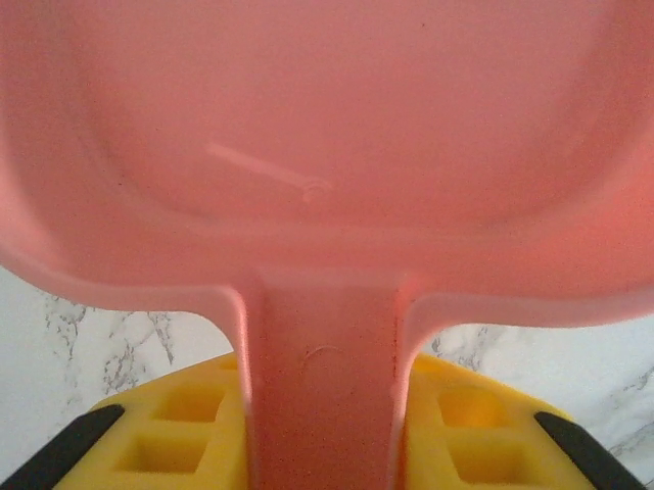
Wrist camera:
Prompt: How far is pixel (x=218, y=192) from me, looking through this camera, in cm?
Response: 10.2

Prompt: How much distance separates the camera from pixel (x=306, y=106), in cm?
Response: 9.7

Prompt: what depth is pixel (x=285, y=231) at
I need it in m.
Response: 0.099

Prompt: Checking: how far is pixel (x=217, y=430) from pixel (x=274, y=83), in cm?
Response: 7.6

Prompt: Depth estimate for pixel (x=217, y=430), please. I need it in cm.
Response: 6.3

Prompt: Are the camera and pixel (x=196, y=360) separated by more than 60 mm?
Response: Yes

